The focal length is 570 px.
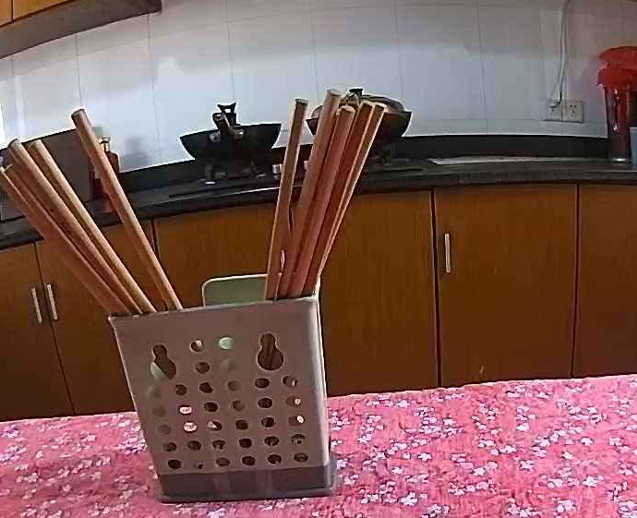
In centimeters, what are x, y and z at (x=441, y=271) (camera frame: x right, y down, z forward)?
(33.8, 2.8, 155.6)

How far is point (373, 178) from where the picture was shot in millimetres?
1517

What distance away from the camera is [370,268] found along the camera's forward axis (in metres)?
1.56

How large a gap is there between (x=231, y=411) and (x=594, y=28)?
2.19m

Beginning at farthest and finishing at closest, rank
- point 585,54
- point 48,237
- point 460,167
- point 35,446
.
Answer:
point 585,54 → point 460,167 → point 35,446 → point 48,237

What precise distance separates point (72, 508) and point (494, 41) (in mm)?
2066

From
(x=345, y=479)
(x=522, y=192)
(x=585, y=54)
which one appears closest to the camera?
(x=345, y=479)

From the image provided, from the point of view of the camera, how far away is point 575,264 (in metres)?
1.54

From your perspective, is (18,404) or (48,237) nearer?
(48,237)

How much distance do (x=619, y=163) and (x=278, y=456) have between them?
172.4 cm

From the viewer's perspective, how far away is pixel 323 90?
203.1 centimetres

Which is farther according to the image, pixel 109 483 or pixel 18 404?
pixel 18 404

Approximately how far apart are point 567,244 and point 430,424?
125.1 centimetres

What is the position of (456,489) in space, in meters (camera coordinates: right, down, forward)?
(0.095, 0.156, 0.358)

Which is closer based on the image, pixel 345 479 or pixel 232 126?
pixel 345 479

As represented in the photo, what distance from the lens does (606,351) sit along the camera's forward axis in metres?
1.58

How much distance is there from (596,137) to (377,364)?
50.12 inches

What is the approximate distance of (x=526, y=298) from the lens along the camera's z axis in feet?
5.13

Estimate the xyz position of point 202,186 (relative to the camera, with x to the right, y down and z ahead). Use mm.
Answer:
(-354, -233, 1732)

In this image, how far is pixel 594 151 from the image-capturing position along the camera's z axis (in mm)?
2020

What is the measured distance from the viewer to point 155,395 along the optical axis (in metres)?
0.36

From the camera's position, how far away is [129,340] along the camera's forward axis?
348mm

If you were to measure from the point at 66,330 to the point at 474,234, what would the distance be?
122.0 centimetres
